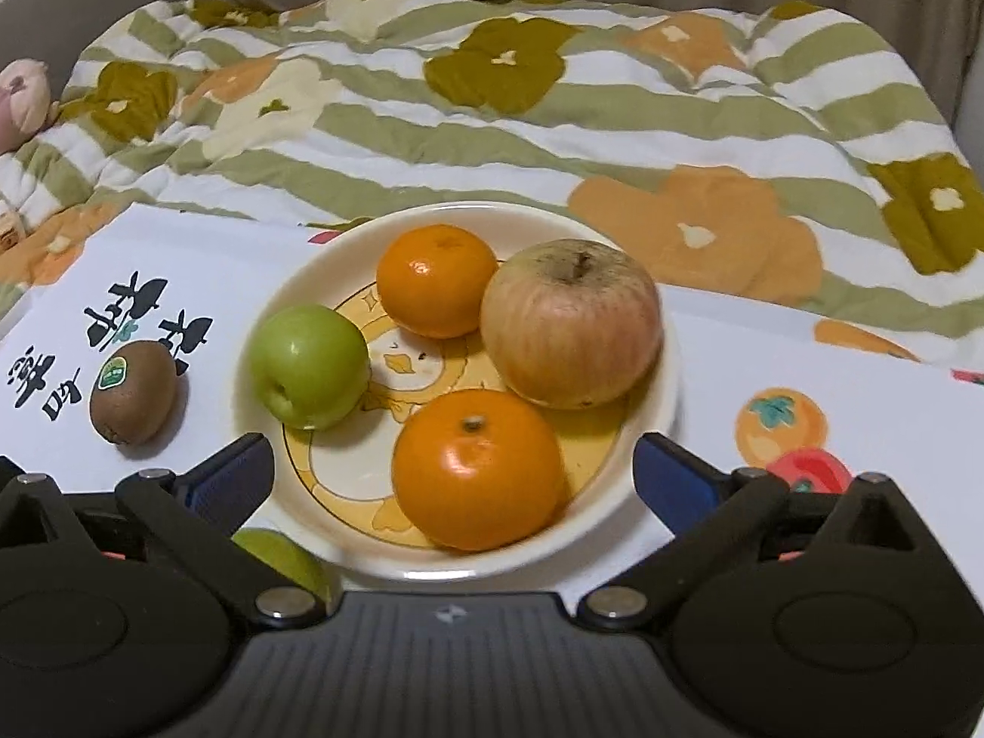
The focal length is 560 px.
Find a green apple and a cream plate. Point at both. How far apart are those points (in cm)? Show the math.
Green apple: at (307, 360), depth ≈ 22.5 cm
Cream plate: at (332, 500), depth ≈ 22.7 cm
Offset across the image ≈ 6.1 cm
Depth offset = 22.7 - 22.5 = 0.2 cm
Total distance = √(offset across the image² + depth offset²) = √(6.1² + 0.2²) = 6.1 cm
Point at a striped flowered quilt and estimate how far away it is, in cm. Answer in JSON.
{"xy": [772, 155], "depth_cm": 58.5}
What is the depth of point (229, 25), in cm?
127.0
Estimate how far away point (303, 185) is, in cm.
75.4
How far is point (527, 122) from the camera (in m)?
0.756
